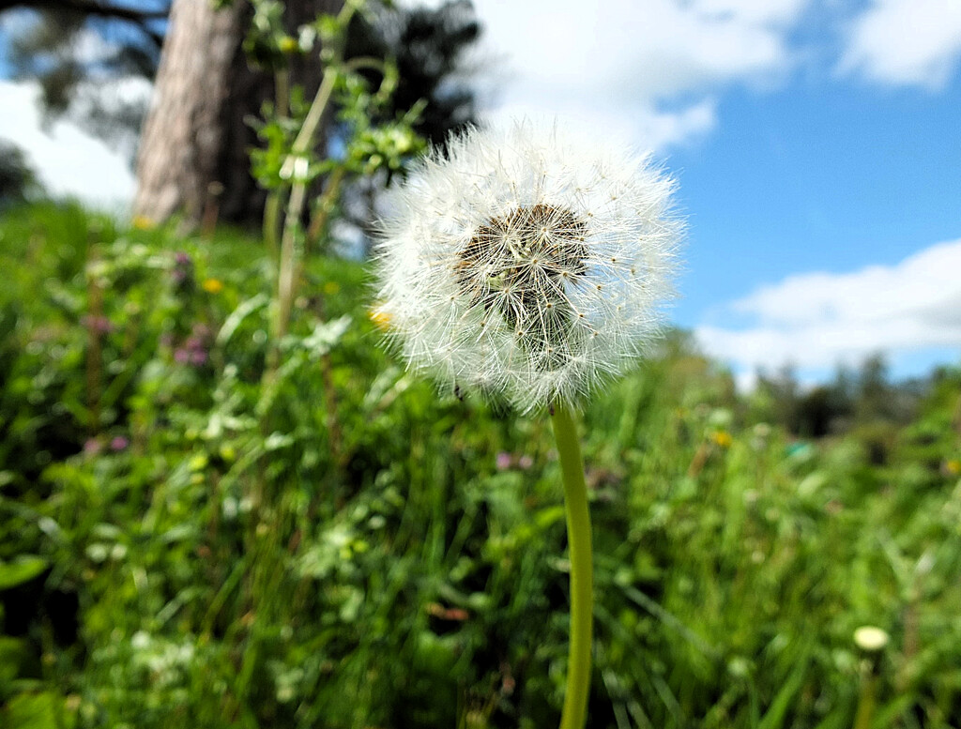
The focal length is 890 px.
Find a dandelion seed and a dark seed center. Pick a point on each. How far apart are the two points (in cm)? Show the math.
Dandelion seed: pixel (528, 264), depth ≈ 12.6 cm
Dark seed center: pixel (526, 273), depth ≈ 12.6 cm
Gap across the image ≈ 0.1 cm
Depth gap = 12.6 - 12.6 = 0.0 cm
Straight-line distance = √(gap across the image² + depth gap²) = √(0.1² + 0.0²) = 0.1 cm
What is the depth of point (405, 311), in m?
0.133
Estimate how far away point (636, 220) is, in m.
0.132
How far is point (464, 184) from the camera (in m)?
0.135
